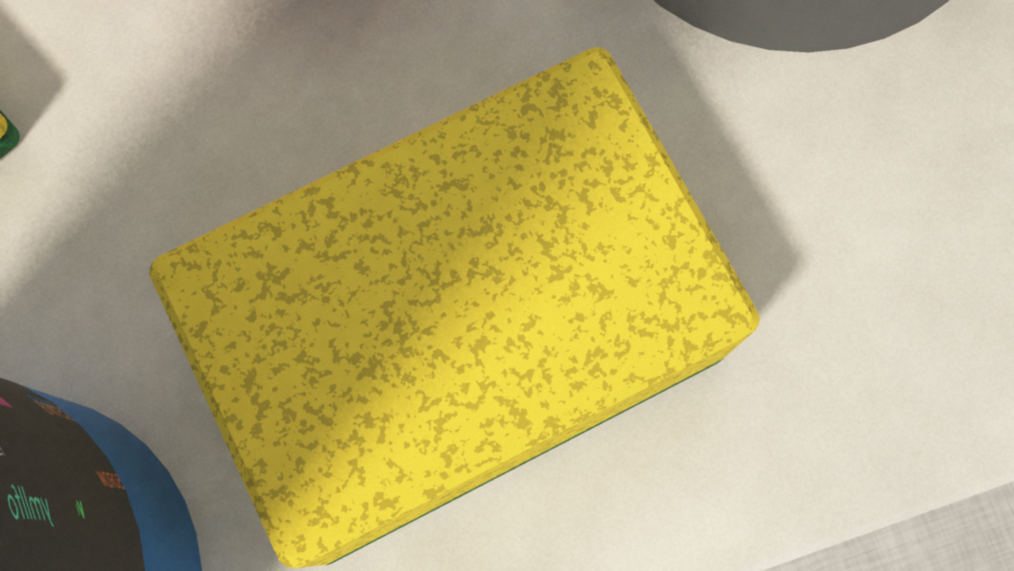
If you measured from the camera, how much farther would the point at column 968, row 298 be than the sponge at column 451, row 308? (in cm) Depth difference is 4.2 centimetres.
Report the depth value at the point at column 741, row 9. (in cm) 26.2 centimetres.
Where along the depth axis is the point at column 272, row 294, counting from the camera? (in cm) Looks like 22.2 centimetres.
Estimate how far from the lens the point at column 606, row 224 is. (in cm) The depth is 22.5 centimetres.
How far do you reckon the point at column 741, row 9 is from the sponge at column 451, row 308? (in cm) I get 10.1 centimetres.
